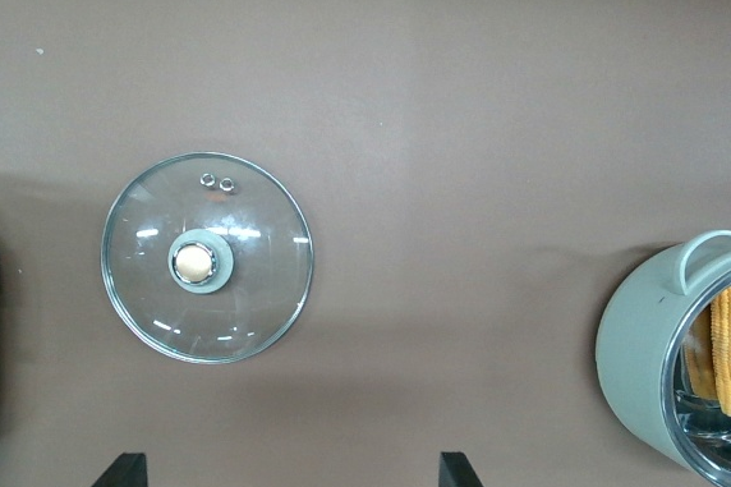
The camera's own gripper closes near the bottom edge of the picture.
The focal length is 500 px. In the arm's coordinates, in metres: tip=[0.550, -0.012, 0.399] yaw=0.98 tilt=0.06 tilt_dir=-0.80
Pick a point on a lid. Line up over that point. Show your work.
Lid: at (207, 252)
Going straight down, the gripper lands at: (321, 280)
Offset right in the image ≈ -0.114 m
Offset up in the image ≈ 0.039 m
Image right, in the arm's axes = (cos(yaw), sin(yaw)) = (cos(0.98), sin(0.98)) = (0.557, 0.830)
Image up, in the arm's axes = (-sin(yaw), cos(yaw)) = (-0.830, 0.557)
Move = offset right × image right + offset up × image up = -0.114 × (0.557, 0.830) + 0.039 × (-0.830, 0.557) = (-0.096, -0.073) m
Target = tip + move = (0.550, -0.012) + (-0.096, -0.073) = (0.454, -0.085) m
Distance to move = √((-0.096)² + (-0.073)²) = 0.121 m
Lined up before moving (within 0.02 m)? 0.121 ≥ 0.02, so no
